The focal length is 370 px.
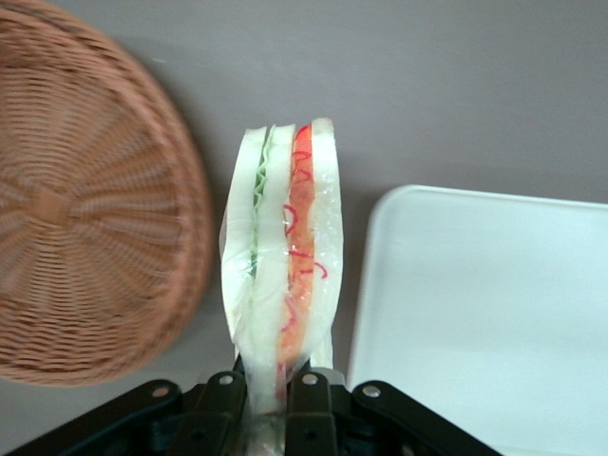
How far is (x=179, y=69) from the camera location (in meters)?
0.286

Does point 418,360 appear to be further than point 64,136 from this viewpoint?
Yes

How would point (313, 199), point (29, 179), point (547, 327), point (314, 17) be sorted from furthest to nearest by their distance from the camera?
point (547, 327) → point (29, 179) → point (314, 17) → point (313, 199)

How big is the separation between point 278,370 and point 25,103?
11.94 inches

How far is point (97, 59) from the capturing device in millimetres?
231

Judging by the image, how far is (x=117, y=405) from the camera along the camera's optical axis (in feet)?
0.339

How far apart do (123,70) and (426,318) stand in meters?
0.302

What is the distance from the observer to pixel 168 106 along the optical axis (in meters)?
0.239

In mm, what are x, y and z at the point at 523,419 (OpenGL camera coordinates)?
(206, -177, -348)

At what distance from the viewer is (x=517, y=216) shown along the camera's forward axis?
0.984 feet

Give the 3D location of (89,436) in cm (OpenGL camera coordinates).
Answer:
(-5.4, -5.0, -9.0)

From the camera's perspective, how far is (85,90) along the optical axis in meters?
0.280

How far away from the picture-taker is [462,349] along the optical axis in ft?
1.094

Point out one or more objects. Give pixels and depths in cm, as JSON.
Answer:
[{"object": "sandwich", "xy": [283, 257], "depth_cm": 14.8}]

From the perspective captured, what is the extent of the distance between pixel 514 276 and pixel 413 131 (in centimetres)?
15.2

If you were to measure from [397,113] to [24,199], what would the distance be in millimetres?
315

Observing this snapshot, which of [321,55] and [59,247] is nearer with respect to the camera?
[321,55]

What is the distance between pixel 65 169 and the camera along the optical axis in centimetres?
29.6
